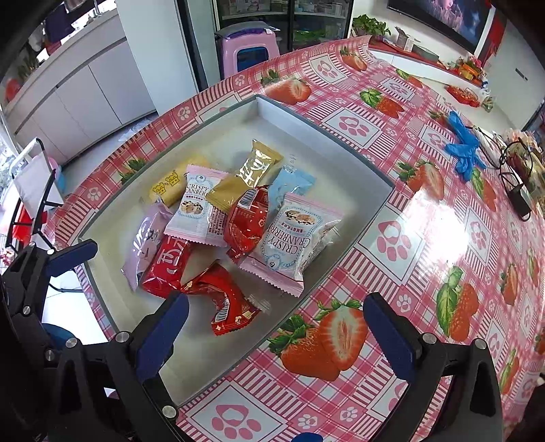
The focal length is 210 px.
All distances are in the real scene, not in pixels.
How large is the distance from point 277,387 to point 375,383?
0.311ft

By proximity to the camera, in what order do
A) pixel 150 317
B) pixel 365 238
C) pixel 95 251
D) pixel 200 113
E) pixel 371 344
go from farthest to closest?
pixel 200 113, pixel 365 238, pixel 371 344, pixel 95 251, pixel 150 317

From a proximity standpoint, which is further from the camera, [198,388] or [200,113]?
[200,113]

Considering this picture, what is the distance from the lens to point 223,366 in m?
0.153

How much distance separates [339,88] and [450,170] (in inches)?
9.37

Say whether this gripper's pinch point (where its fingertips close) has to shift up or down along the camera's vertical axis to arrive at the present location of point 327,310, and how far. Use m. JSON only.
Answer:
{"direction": "down", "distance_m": 0.034}

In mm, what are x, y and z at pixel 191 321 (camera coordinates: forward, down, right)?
(167, 81, -75)

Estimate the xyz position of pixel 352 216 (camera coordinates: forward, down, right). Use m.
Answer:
(0.203, -0.016, 0.078)

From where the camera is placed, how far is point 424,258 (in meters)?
0.190

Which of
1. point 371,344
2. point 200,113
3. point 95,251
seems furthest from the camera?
point 200,113

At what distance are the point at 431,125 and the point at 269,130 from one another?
31.6 centimetres

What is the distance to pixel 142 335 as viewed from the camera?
0.064m

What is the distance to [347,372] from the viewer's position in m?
0.152

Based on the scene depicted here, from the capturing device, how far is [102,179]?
0.583 ft

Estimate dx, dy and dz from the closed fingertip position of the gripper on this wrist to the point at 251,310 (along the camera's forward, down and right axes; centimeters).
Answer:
(2.9, 2.6, -2.0)

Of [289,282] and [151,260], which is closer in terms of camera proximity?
[289,282]

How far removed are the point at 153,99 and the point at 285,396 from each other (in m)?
1.304

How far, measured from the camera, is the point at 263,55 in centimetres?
85.2

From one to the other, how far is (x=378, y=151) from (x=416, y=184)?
0.219ft

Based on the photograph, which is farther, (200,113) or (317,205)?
(200,113)

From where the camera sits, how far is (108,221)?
0.610 feet

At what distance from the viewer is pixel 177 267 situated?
0.162 metres

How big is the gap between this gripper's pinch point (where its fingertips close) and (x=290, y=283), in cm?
2.1

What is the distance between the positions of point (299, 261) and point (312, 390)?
12.1 cm

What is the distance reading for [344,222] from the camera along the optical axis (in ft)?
0.657

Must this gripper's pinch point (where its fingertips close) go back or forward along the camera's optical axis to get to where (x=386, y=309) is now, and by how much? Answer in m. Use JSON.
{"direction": "back", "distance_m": 0.045}

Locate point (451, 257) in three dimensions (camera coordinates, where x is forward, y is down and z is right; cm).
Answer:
(18.9, 3.2, 21.7)
